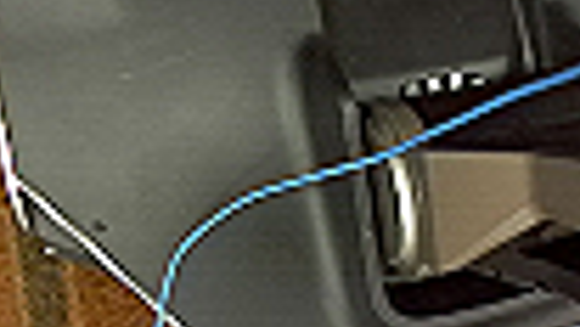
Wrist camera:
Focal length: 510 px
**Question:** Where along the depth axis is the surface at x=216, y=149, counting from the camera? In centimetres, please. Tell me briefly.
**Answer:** The surface at x=216, y=149 sits 36.9 cm from the camera.

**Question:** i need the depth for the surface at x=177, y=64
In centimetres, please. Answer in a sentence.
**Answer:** The camera sees the surface at x=177, y=64 at a depth of 36.9 cm.

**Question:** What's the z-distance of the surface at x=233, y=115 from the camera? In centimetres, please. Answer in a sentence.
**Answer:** Looking through the camera, the surface at x=233, y=115 is about 37.0 cm away.

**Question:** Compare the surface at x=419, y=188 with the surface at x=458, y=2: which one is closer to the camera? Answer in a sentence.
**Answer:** Comparing how far the surface at x=419, y=188 and the surface at x=458, y=2 are from the camera, the nearer is the surface at x=419, y=188.

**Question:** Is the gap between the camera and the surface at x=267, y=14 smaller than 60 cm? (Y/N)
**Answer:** Y

